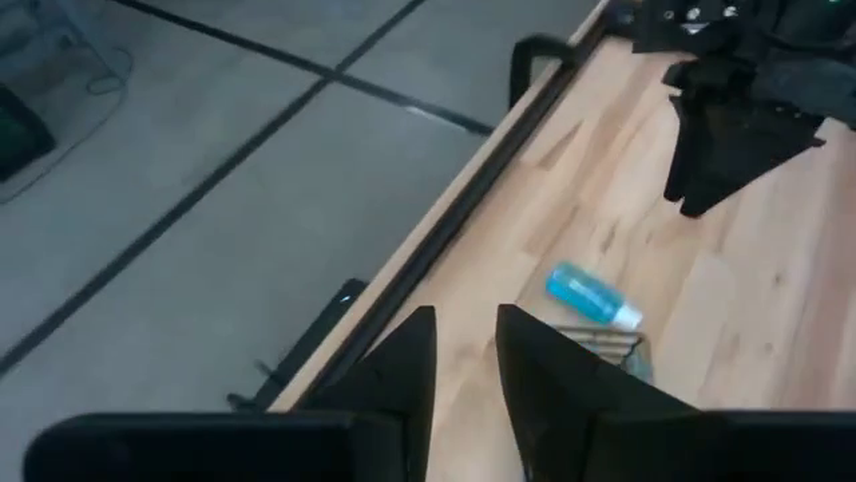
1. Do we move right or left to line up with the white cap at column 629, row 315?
For the white cap at column 629, row 315, it's right.
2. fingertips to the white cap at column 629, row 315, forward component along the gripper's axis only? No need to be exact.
Approximately 0.26 m.
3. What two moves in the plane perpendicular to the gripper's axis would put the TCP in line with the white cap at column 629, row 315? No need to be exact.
Move the gripper 0.18 m to the right and 0.15 m down.
